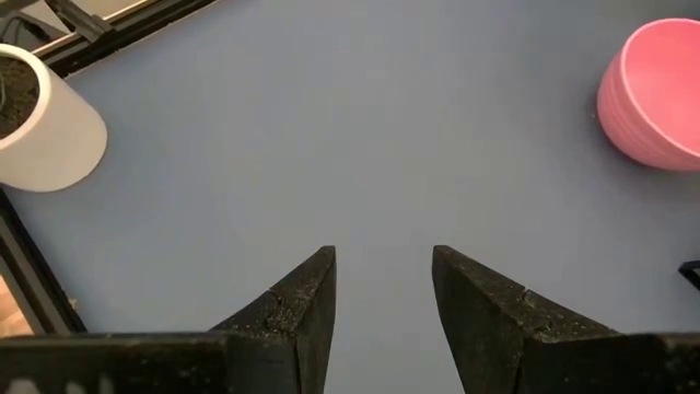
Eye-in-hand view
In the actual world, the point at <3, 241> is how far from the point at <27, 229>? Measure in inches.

0.8 inches.

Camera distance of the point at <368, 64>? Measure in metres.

0.382 metres.

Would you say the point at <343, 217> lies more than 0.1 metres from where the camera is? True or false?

True.

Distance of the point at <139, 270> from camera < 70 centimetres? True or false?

True.

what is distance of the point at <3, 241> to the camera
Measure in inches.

11.2 inches.

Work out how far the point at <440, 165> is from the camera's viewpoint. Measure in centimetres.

35.1 centimetres.

